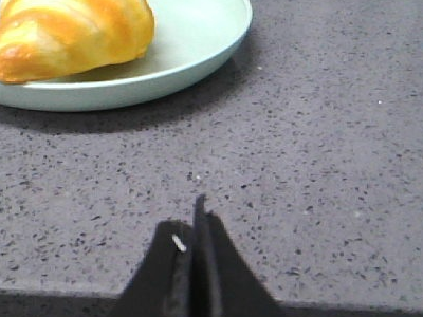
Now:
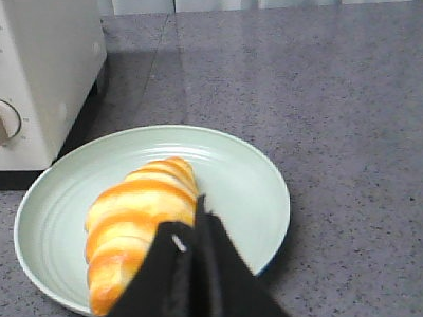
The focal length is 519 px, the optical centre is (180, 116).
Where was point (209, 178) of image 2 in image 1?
[160, 10]
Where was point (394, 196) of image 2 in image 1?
[369, 30]
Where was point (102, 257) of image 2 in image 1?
[13, 18]
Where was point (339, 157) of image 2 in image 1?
[309, 3]
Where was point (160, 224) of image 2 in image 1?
on the gripper
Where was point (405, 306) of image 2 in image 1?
[381, 110]
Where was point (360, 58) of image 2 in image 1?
out of view
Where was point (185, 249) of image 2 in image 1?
on the gripper
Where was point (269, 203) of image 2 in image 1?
[227, 22]
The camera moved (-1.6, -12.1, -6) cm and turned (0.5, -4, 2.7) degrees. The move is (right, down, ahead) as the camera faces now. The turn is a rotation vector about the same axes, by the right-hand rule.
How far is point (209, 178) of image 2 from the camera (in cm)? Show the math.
Match in image 1: (160, 10)
Lens distortion: small
With the camera's turn undone = (160, 10) rotated by (-0.5, 4, -2.7) degrees = (191, 15)
Disparity in y = 15 - 178 = -163 px
Pixels from centre = 15 - 116 = -101 px
Depth = (focal length × move down - pixels from centre × move ahead) / disparity = (519 × (-12.1) - (-101) × (-6)) / (-163) = (-6279.9 - 606) / (-163) = -6885.9 / (-163) = 42.2 cm
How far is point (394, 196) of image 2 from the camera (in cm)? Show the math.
Match in image 1: (369, 30)
Lens distortion: small
With the camera's turn undone = (369, 30) rotated by (-0.5, 4, -2.7) degrees = (407, 22)
Disparity in y = 22 - 196 = -174 px
Pixels from centre = 22 - 116 = -94 px
Depth = (focal length × move down - pixels from centre × move ahead) / disparity = (519 × (-12.1) - (-94) × (-6)) / (-174) = (-6279.9 - 564) / (-174) = -6843.9 / (-174) = 39.3 cm
